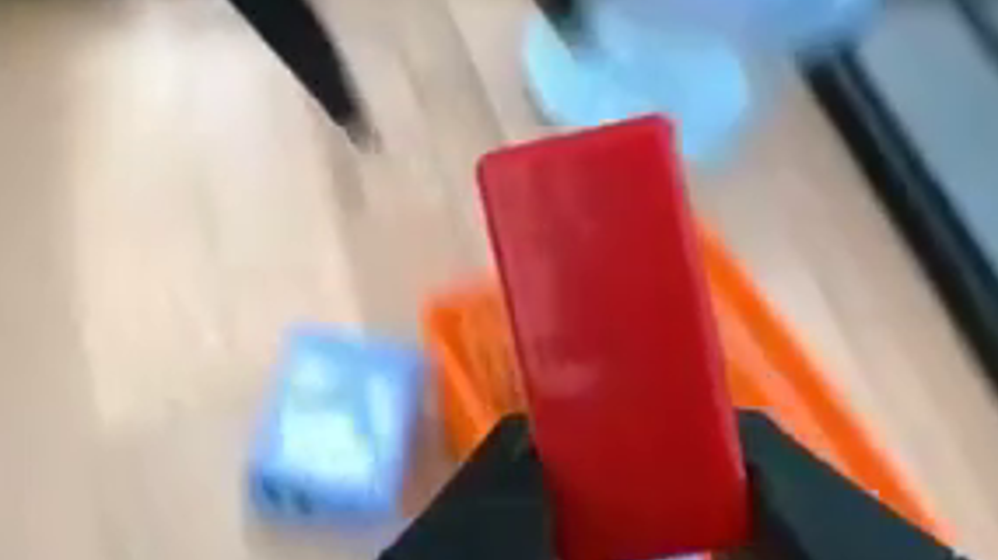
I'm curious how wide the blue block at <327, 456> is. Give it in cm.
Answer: I'd put it at 4.4 cm.
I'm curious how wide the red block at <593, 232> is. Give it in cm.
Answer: I'd put it at 1.6 cm.
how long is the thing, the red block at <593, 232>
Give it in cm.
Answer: Probably 3.4 cm.
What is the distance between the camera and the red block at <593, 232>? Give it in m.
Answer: Close to 0.092 m.
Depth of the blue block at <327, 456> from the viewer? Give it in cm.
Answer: 34.7 cm from the camera.
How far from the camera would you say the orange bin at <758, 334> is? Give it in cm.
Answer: It's 38.5 cm away.
